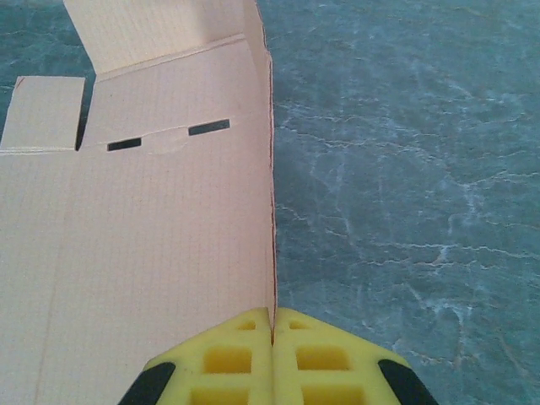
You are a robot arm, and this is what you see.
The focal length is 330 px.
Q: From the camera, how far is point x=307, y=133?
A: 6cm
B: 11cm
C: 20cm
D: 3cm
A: C
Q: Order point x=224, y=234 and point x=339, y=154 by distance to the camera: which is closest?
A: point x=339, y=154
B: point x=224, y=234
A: B
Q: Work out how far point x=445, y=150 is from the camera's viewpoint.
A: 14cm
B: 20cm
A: B
